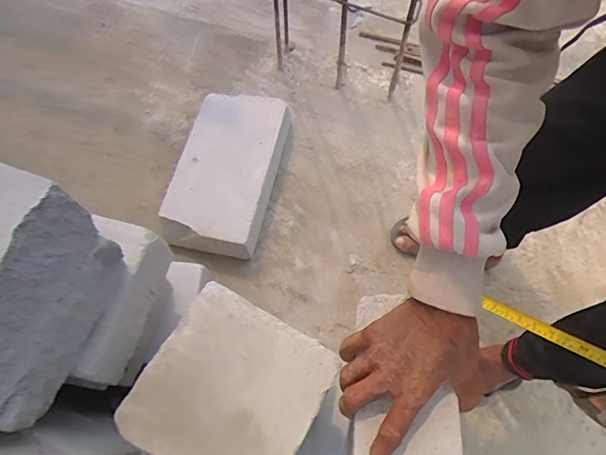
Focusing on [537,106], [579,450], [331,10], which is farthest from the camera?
[331,10]

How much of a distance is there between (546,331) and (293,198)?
60.8cm

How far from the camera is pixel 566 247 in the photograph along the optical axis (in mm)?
1020

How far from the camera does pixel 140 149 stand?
1061 mm

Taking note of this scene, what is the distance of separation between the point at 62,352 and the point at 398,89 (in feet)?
3.269

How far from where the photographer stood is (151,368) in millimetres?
522

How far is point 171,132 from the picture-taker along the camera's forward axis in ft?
3.597

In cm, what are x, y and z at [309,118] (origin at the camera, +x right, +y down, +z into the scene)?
(1.8, -28.1, 113.8)

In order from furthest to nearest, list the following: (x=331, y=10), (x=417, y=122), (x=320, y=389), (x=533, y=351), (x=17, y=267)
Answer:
(x=331, y=10) > (x=417, y=122) > (x=533, y=351) > (x=320, y=389) > (x=17, y=267)

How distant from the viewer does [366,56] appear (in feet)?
4.072

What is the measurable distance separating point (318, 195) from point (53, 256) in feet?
2.281

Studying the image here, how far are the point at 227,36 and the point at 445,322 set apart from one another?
1103mm

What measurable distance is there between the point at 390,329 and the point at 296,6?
1169 mm

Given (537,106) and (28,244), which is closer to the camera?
(537,106)

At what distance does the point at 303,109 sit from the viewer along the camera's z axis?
1141 millimetres

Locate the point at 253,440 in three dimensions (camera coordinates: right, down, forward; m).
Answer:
(-0.055, 0.239, 0.500)

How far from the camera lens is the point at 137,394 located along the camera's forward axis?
20.07 inches

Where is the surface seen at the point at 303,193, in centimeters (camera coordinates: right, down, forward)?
(0.2, -8.1, 106.0)

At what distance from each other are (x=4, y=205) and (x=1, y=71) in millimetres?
863

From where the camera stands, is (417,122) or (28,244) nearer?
(28,244)

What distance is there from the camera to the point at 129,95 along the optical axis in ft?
3.639

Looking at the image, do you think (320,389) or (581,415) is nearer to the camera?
(320,389)

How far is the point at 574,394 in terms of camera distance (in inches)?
28.98
